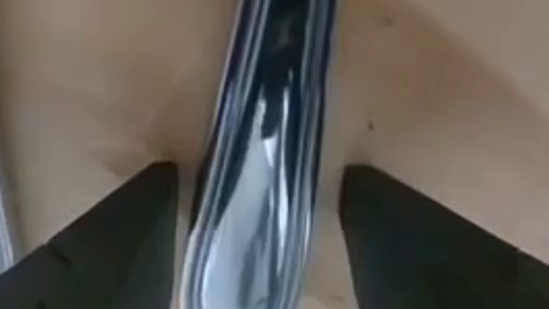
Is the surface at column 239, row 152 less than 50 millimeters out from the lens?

no

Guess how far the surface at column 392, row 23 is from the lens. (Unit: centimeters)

Approximately 9.3 centimeters.

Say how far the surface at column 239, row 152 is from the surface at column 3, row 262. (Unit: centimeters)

The distance is about 4.3 centimeters.

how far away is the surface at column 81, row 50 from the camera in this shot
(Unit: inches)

I'd estimate 3.6 inches.

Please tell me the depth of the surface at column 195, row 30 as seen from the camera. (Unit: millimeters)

The camera is 92 millimeters from the surface at column 195, row 30.

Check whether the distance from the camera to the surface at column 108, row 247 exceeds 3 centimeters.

yes

